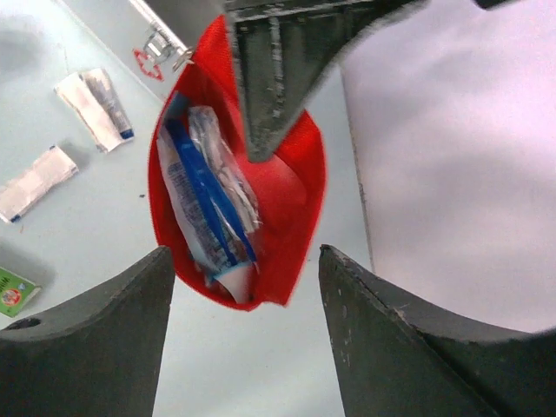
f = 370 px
- Is the separation between the surface at (431, 324) and the camera under 3.1 centimeters?
- no
- Estimate how far from the lens the surface at (416, 129) is.
- It's 52.4 centimeters away.
- Next: depth of the surface at (306, 319) minus depth of the surface at (141, 252).
- 12.3 centimeters.
- Tell me how far into the scene the surface at (115, 218) sits, measured from the camera.
- It's roughly 39.3 centimeters from the lens.
- How much distance lies between the surface at (306, 319) and the surface at (141, 252), point to point?
- Straight line: 25.1 centimeters.
